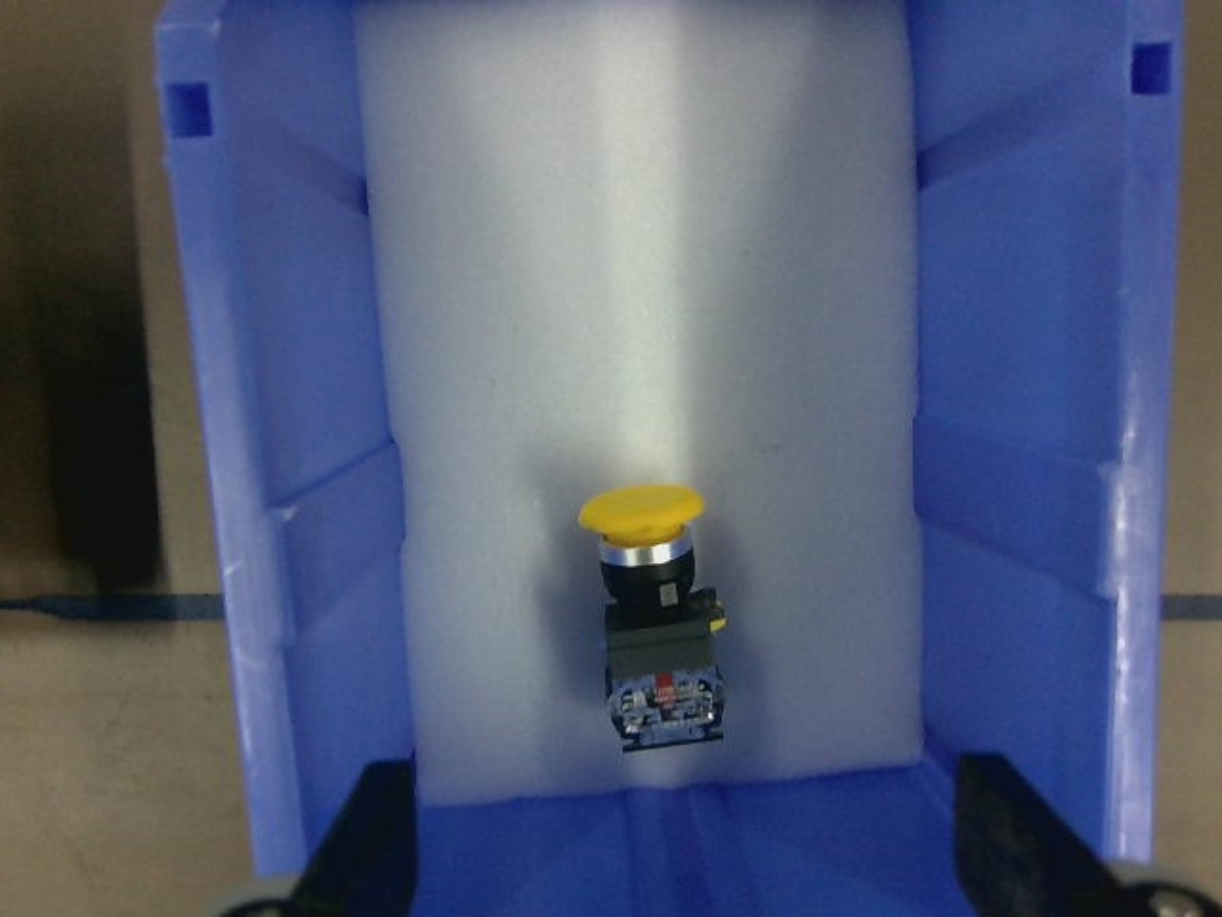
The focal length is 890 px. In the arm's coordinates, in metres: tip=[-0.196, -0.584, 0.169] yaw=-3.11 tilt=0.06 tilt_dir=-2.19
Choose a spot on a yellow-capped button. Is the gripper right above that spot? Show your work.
Yellow-capped button: pixel (650, 614)
Where the gripper would land: (643, 630)
Gap right in the picture ≈ 0.002 m
Gap up in the picture ≈ 0.004 m
Picture right, in the arm's axes = (cos(yaw), sin(yaw)) = (cos(-3.11), sin(-3.11)) = (-1.000, -0.032)
Picture up, in the arm's axes = (-sin(yaw), cos(yaw)) = (0.032, -1.000)
Move = gap right × picture right + gap up × picture up = 0.002 × (-1.000, -0.032) + 0.004 × (0.032, -1.000) = (-0.002, -0.004) m
New position = tip + move = (-0.196, -0.584) + (-0.002, -0.004) = (-0.198, -0.588) m
Distance to move = √((-0.002)² + (-0.004)²) = 0.004 m
Lined up (within 0.02 m)? 0.004 < 0.02, so yes
